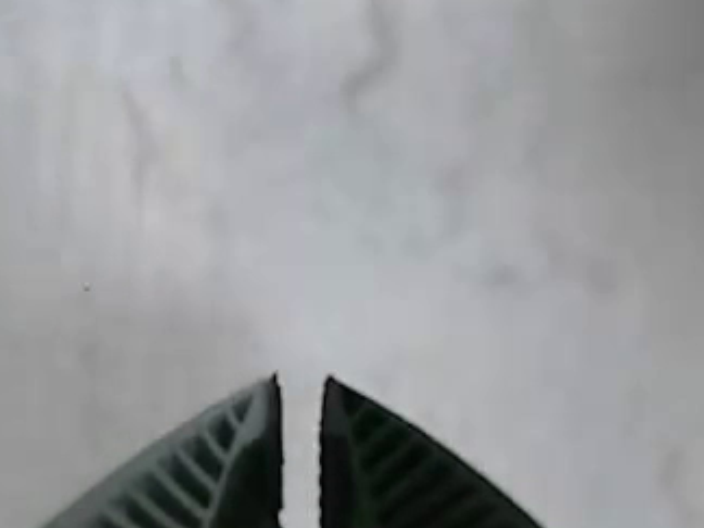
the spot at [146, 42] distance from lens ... 7.3 inches.
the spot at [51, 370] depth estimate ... 7.2 inches.
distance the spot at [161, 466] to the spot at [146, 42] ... 4.0 inches.
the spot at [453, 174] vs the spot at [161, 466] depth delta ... 2.4 inches.
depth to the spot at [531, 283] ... 6.6 inches.
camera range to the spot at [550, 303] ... 6.6 inches.
